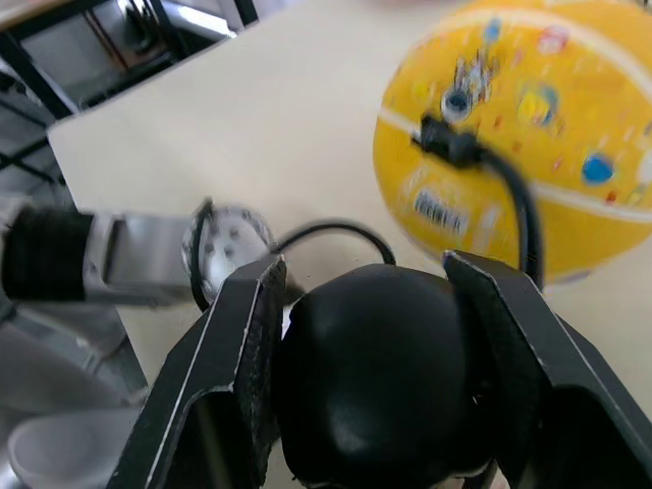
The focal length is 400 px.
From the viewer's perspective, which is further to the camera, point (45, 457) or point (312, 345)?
point (45, 457)

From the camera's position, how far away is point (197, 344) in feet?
0.210

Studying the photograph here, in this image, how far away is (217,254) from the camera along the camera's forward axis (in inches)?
9.97

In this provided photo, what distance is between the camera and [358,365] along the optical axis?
72 millimetres

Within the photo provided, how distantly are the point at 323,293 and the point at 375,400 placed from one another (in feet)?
0.088

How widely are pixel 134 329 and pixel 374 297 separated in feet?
1.081

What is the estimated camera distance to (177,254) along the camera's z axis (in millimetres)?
263

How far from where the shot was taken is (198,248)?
10.01 inches

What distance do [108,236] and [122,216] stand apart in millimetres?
18

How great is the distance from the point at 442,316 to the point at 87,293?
24.8 centimetres

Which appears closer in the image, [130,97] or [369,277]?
[369,277]

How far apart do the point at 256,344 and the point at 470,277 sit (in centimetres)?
4.5

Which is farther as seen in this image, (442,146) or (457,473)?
(442,146)

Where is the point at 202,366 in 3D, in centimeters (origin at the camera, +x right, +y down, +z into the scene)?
(-1.9, 1.9, 6.0)

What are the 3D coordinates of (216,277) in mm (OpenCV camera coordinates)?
(-68, 23, 249)

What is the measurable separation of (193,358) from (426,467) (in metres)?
0.042

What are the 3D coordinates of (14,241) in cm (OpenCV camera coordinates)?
(-18.5, 0.1, 23.5)

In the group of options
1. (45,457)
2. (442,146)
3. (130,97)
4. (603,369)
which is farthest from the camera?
(130,97)

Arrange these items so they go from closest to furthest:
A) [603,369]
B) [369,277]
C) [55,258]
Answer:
[603,369]
[369,277]
[55,258]

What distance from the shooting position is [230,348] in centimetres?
6.2

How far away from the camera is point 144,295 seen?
10.45 inches

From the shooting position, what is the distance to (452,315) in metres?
0.078

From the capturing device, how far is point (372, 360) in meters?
0.072
